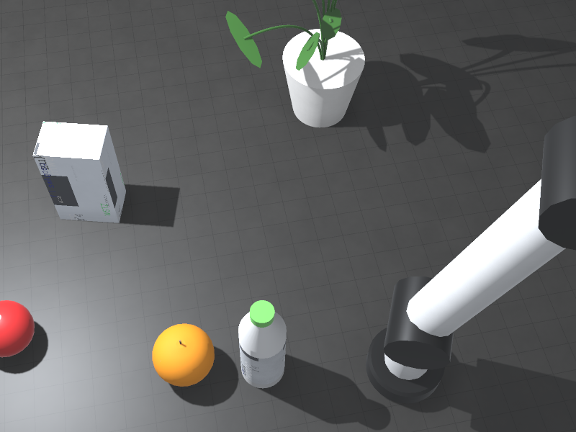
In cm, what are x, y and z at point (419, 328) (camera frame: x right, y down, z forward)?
(15.5, 13.3, 89.4)

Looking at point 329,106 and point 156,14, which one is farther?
point 156,14

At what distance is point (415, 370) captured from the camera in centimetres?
99.3

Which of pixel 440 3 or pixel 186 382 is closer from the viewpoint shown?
pixel 186 382

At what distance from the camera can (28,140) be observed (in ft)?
4.16

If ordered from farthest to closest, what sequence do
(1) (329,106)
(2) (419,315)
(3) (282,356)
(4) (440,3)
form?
(4) (440,3) → (1) (329,106) → (3) (282,356) → (2) (419,315)

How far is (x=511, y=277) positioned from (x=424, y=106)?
2.078 feet

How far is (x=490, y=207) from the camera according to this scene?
121.7 centimetres

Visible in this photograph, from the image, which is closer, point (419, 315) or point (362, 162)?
point (419, 315)

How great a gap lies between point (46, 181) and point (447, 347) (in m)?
0.61

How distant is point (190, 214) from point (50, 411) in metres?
0.36

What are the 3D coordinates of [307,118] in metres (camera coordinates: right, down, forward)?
(0.032, -0.165, 1.279)

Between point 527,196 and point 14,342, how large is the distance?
2.290ft

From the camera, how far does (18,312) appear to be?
1.03 meters

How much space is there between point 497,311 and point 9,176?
794 mm

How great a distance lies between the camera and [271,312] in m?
0.91

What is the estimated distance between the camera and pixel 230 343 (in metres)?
1.08

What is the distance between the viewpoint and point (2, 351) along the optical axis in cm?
102.0

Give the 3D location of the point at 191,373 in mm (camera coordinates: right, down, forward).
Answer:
(-127, 207, 996)

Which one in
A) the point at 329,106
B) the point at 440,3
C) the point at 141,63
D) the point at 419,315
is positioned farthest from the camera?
the point at 440,3

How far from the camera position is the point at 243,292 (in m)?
1.13

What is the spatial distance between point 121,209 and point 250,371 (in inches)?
13.99

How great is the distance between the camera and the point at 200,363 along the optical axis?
1.00 metres
